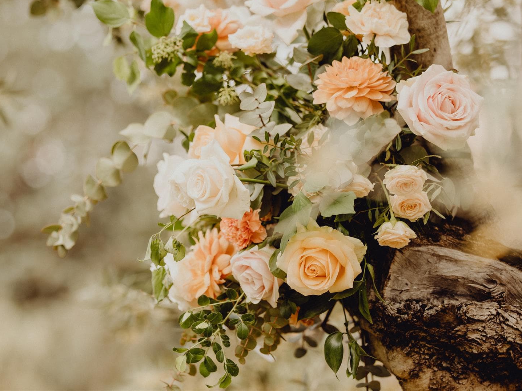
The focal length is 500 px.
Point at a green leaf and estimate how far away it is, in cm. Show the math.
Location: (293, 217)
Endpoints: (281, 248), (306, 197)
Apparent size = √((306 - 281)² + (248 - 197)²) = 57 px
True size ≈ 5.4 cm
Depth = focal length · true size / apparent size = 500 · 5.4 / 57 = 47.4 cm
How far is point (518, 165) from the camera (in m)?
0.709
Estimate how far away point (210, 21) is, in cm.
60.1
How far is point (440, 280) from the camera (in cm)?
50.3
